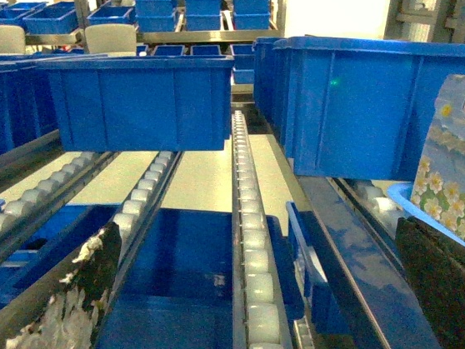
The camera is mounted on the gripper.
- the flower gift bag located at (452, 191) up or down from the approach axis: down
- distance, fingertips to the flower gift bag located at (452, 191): 27.8 centimetres
